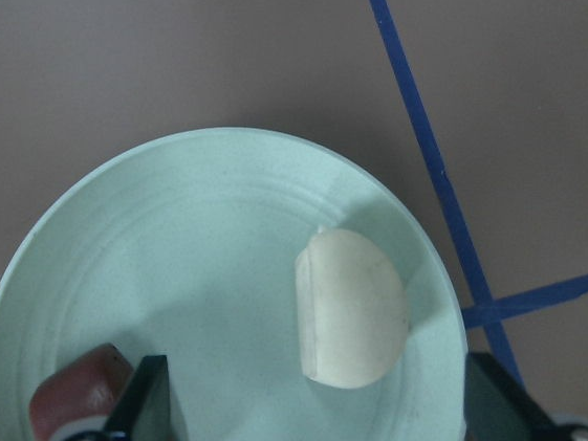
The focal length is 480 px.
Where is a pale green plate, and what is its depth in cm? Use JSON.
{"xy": [166, 252], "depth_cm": 22.8}
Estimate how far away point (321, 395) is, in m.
0.216
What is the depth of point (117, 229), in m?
0.226
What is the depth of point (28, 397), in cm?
19.9
